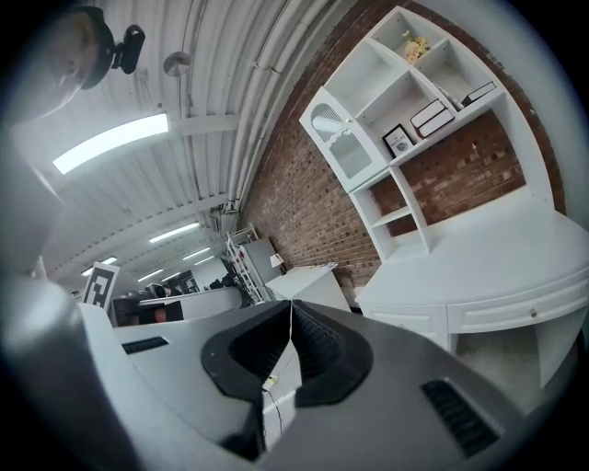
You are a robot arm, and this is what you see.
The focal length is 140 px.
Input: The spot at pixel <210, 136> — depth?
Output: ~152.3 cm.
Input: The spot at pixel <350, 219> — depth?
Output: ~123.5 cm.
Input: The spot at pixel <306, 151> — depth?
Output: ~132.5 cm.
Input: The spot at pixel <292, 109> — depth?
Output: ~121.5 cm.
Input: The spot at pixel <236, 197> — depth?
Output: ~275.5 cm.
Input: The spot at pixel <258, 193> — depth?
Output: ~251.1 cm.
